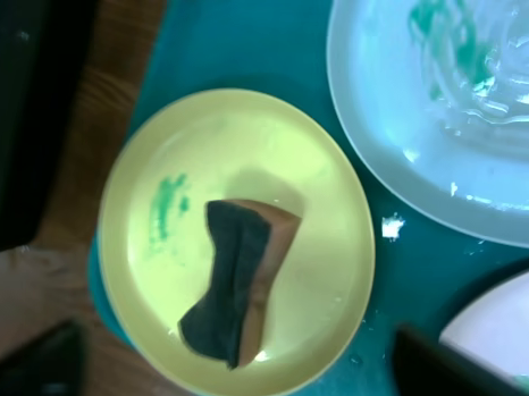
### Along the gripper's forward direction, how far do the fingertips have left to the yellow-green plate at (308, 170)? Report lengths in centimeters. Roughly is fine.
13 centimeters ahead.

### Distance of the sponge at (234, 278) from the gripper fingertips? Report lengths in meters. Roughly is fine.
0.11 meters, roughly.

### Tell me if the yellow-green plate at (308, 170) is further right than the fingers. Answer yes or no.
yes

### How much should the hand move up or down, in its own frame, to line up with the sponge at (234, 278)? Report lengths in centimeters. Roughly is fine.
The gripper should go 5 centimeters down.

